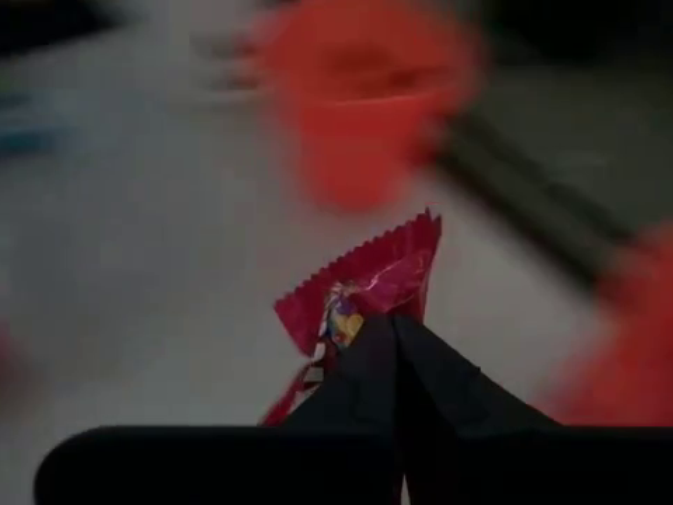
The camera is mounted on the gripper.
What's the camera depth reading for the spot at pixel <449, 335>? It's roughly 31.8 centimetres from the lens.
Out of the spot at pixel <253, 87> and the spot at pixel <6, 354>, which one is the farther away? The spot at pixel <253, 87> is further.
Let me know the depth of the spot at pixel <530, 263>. I'd estimate 35.9 centimetres.
